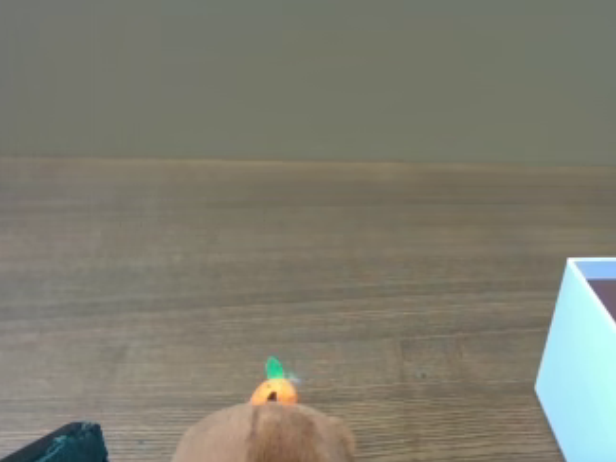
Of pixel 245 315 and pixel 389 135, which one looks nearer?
pixel 245 315

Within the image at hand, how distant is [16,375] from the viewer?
364 mm

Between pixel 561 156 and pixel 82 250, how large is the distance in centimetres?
47.1

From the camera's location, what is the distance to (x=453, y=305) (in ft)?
1.363

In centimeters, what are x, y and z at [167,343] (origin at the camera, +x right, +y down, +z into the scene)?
(-8.2, 6.8, 38.5)

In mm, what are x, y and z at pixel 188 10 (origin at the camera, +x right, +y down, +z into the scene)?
(-102, -195, 565)

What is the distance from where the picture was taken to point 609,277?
0.295m

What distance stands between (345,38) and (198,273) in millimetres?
267

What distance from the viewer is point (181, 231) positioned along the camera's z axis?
502 mm

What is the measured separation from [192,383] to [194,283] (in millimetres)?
100

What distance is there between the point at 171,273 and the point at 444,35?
0.332m

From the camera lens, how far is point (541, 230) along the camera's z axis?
506 mm

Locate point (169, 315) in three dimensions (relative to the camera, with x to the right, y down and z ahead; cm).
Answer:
(-8.6, 5.4, 40.9)

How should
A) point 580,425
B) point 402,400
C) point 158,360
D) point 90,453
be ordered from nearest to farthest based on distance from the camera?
point 90,453
point 580,425
point 402,400
point 158,360

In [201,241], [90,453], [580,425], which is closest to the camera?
[90,453]

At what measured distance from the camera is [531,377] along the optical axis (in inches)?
13.84

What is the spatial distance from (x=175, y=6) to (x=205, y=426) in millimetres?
434

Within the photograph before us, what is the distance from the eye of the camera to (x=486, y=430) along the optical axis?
0.318 meters

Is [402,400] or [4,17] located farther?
[4,17]

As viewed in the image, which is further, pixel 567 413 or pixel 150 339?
pixel 150 339

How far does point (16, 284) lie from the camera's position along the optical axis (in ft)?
1.447

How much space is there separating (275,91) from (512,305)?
0.314m

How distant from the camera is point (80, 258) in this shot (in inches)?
18.47
